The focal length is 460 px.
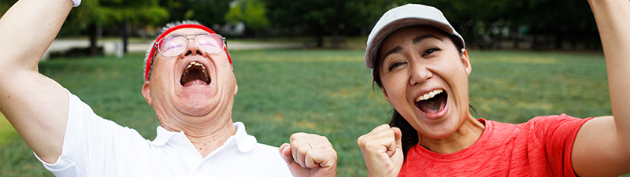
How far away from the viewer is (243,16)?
58531 millimetres

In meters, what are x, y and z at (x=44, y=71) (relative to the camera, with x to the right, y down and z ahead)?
(-7.98, -0.49, 13.43)

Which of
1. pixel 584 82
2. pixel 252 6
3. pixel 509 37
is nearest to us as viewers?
pixel 584 82

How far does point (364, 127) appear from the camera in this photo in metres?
6.19

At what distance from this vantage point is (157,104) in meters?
2.21

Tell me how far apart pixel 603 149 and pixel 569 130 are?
14cm

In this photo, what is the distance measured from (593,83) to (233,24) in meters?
58.8

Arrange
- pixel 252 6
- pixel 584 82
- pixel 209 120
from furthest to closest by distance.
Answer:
pixel 252 6 > pixel 584 82 > pixel 209 120

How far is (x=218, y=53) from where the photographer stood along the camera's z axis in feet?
7.57

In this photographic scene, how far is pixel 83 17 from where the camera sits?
43.0 ft

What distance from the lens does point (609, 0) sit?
4.60 feet

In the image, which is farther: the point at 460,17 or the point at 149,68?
the point at 460,17

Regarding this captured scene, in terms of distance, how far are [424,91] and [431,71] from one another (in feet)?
0.29

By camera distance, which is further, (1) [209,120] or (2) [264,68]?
(2) [264,68]

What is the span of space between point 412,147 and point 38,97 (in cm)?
158

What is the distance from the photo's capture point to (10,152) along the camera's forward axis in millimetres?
4848

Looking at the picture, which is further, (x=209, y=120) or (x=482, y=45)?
(x=482, y=45)

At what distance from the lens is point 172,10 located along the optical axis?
4072 cm

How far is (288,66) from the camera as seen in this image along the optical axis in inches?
659

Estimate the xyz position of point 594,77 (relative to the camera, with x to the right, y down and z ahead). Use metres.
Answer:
(7.23, -0.28, 11.75)

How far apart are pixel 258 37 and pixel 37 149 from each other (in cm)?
5722

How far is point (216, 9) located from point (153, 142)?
50130 millimetres

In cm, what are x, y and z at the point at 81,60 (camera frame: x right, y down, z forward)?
(-1001, -122, 1952)
